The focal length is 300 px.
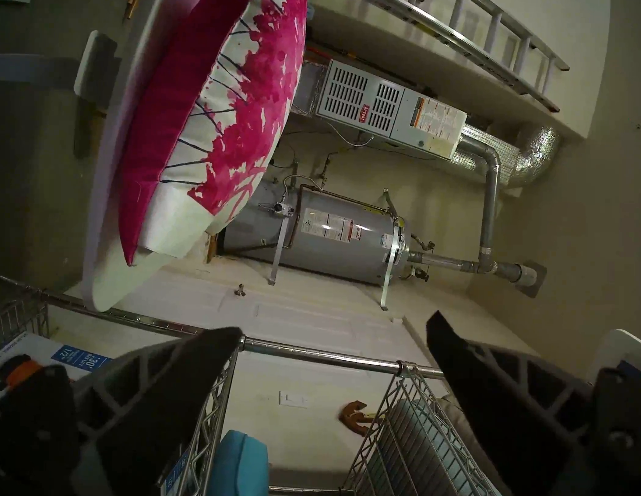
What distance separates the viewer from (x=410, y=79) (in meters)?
2.291

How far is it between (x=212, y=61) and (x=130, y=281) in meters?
0.364

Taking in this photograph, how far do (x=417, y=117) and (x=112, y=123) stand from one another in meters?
1.945

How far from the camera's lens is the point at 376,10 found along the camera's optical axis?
1.643 metres

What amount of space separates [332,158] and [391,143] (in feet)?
2.106

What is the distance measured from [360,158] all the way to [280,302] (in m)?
1.441

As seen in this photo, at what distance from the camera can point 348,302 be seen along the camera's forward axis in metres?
2.102

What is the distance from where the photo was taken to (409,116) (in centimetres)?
188.4

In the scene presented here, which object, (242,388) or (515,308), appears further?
(515,308)

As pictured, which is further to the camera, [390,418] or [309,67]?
[309,67]

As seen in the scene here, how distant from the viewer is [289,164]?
2.476 meters

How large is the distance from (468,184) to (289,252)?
185.4 centimetres

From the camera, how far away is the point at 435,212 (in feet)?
9.121

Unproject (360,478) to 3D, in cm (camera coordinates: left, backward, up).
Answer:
(-9.7, -67.2, -58.2)

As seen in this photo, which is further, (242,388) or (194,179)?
(242,388)

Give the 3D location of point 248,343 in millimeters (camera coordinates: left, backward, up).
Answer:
(131, -528, -172)

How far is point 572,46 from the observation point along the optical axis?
1766mm

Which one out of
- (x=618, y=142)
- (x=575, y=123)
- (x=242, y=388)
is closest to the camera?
(x=242, y=388)

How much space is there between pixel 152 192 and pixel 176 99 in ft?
0.331

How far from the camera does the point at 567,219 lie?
2089 millimetres

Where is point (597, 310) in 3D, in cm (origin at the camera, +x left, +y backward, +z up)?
(-188.9, -167.6, -42.0)

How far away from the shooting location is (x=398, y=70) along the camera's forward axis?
2.198 metres

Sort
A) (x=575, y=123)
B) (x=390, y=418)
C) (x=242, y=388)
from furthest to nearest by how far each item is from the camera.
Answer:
(x=575, y=123)
(x=242, y=388)
(x=390, y=418)
